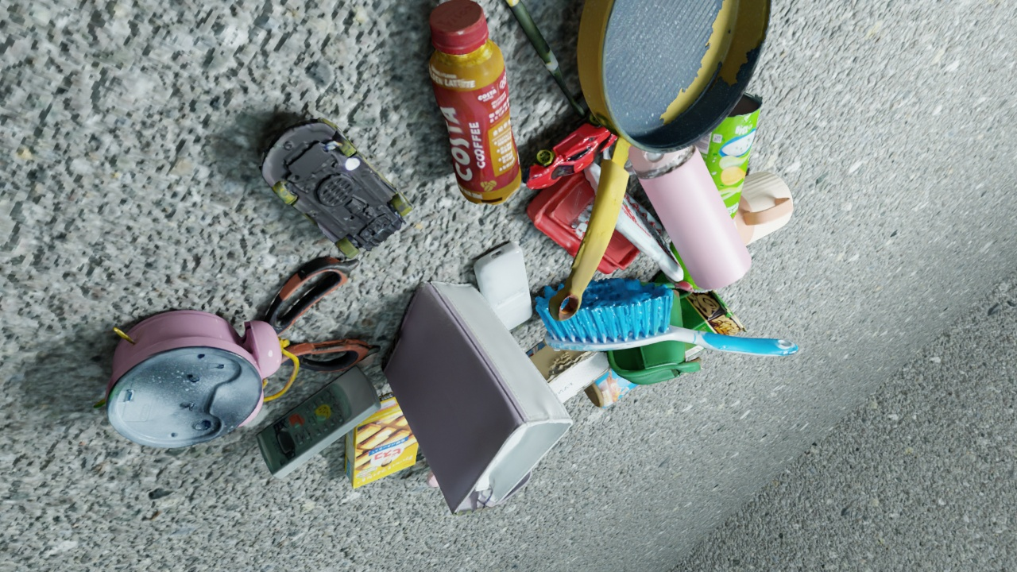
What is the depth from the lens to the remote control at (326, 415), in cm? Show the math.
Edges: (264, 460), (372, 384)
Physical size parallel to the image plane ≈ 14.0 cm
Apparent size = sqrt((372 - 264)^2 + (460 - 384)^2) = 132 px
Focal length ≈ 730 px
Distance from the camera = focal length * physical size / apparent size = 730 * 14.0 / 132 = 77.4 cm
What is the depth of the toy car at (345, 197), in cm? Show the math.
Edges: (281, 134), (384, 241)
Physical size parallel to the image plane ≈ 11.7 cm
Apparent size = sqrt((384 - 281)^2 + (241 - 134)^2) = 149 px
Distance from the camera = focal length * physical size / apparent size = 730 * 11.7 / 149 = 57.3 cm
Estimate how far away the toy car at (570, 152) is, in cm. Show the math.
Edges: (525, 184), (610, 131)
Physical size parallel to the image plane ≈ 9.5 cm
Apparent size = sqrt((610 - 525)^2 + (184 - 131)^2) = 100 px
Distance from the camera = focal length * physical size / apparent size = 730 * 9.5 / 100 = 69.3 cm
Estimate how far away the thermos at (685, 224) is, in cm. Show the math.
Edges: (656, 152), (728, 286)
Physical size parallel to the image plane ≈ 15.7 cm
Apparent size = sqrt((728 - 656)^2 + (286 - 152)^2) = 152 px
Distance from the camera = focal length * physical size / apparent size = 730 * 15.7 / 152 = 75.4 cm
